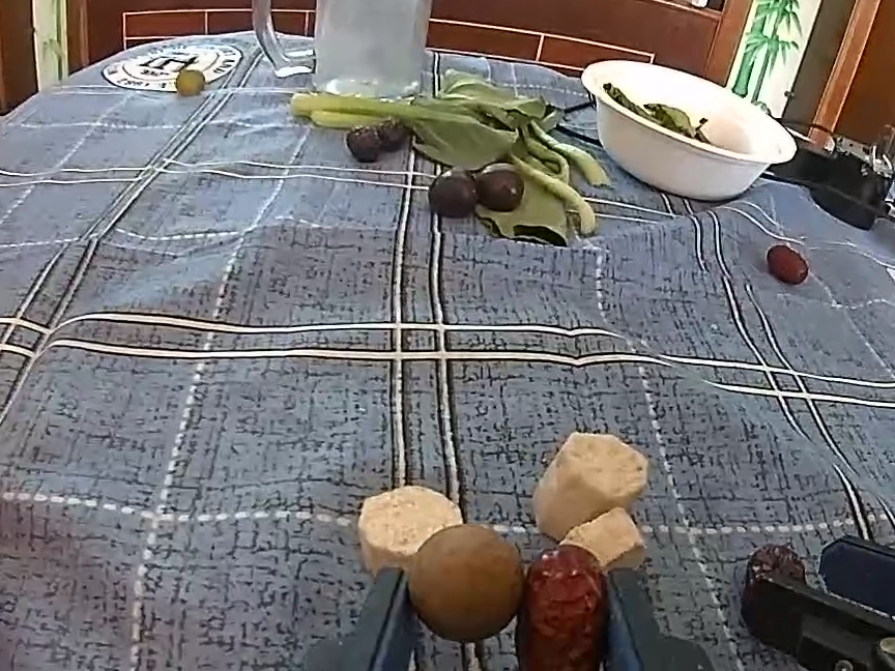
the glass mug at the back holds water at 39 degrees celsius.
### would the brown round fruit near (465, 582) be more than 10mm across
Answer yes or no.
Yes.

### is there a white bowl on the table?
yes, there is

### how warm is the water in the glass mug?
the water in the mug is at 39 degrees celsius.

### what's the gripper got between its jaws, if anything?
it has a brownish round fruit and a wrinkled red date between its jaws.

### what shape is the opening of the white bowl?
round

